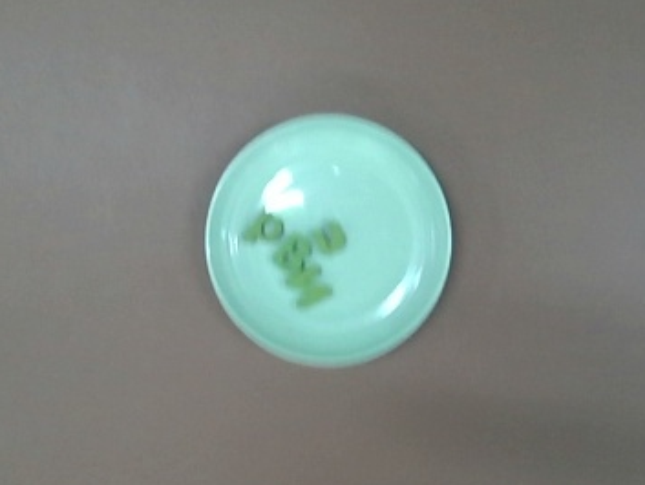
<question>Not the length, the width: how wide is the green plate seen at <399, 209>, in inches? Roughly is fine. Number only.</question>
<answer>8</answer>
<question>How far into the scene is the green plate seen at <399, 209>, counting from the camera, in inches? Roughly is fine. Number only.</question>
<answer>23</answer>
